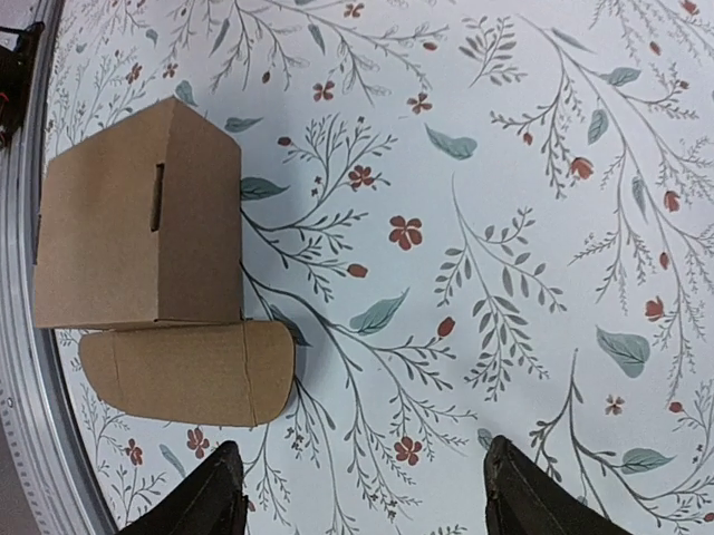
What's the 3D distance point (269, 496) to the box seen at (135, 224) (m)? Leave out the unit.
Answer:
0.157
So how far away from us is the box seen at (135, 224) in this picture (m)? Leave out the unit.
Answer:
0.141
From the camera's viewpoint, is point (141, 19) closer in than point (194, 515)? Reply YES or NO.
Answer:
NO
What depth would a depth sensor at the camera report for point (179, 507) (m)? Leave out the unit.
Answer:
0.061
